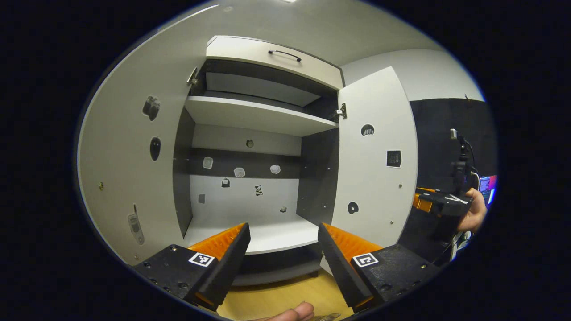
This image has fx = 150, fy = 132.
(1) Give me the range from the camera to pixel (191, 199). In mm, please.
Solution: 456
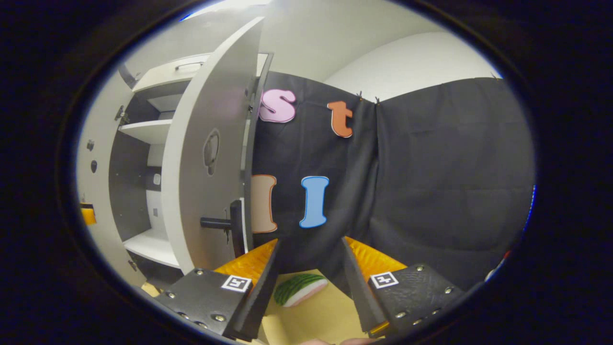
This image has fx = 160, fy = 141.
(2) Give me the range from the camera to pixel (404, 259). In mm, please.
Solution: 645
